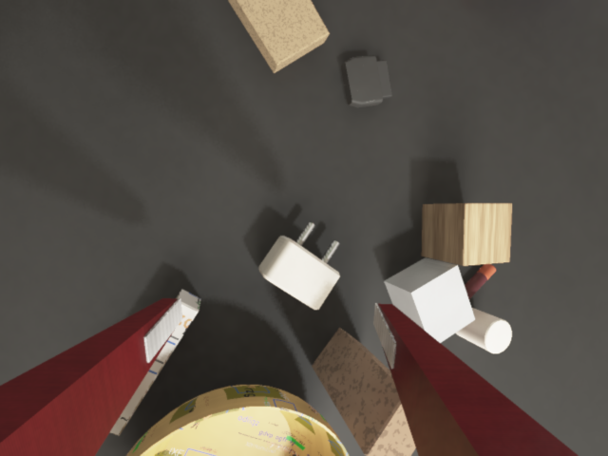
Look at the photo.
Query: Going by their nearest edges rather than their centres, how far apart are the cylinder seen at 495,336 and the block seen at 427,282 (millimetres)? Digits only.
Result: 15
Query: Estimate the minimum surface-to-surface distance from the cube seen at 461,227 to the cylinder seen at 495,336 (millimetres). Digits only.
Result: 41
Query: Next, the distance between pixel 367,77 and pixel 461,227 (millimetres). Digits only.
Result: 106
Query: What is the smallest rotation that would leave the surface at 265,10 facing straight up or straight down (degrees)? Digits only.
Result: 0
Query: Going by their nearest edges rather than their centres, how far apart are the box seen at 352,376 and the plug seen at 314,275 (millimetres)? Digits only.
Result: 30
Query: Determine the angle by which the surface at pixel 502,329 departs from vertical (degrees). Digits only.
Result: 90
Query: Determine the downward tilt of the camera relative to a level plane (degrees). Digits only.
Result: 73
